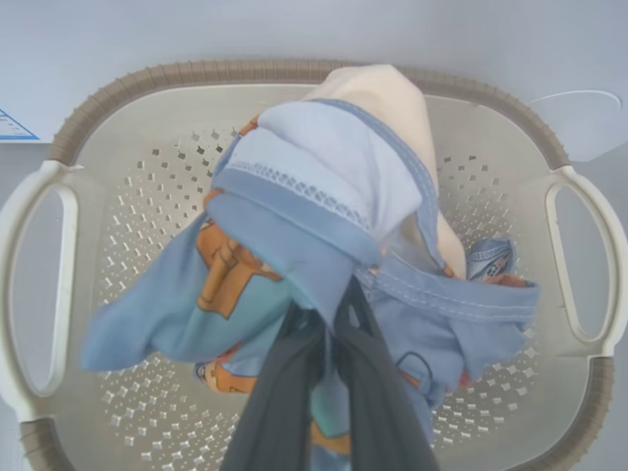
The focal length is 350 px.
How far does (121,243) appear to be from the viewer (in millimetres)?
217

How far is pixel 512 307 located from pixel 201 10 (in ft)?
0.589

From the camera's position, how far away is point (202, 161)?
254 millimetres

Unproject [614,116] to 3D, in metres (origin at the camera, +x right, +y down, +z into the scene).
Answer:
(0.248, -0.098, 0.264)

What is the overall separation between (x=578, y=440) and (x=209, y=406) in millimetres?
217

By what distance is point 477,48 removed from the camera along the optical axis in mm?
188

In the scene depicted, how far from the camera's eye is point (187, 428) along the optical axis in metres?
0.220

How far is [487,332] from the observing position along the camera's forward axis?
0.370 ft

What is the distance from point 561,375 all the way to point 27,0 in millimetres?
327

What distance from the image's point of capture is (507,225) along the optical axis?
23.8 cm

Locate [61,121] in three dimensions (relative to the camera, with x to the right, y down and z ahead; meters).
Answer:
(-0.177, -0.080, 0.250)

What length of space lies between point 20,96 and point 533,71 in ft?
1.055

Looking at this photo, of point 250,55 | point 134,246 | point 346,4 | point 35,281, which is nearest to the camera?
point 346,4

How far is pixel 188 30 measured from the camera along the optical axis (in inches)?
6.76

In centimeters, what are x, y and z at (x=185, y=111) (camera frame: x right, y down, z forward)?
(-7.5, -7.2, 20.5)

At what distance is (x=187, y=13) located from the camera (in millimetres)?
161

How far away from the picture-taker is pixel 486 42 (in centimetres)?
18.3

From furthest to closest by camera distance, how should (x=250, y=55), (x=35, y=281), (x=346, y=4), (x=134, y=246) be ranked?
(x=35, y=281)
(x=134, y=246)
(x=250, y=55)
(x=346, y=4)

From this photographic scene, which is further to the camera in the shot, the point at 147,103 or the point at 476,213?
the point at 476,213

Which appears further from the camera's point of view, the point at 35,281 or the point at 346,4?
the point at 35,281

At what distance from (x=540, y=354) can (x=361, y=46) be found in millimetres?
213

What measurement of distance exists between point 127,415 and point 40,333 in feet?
0.472

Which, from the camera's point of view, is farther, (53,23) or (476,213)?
(476,213)
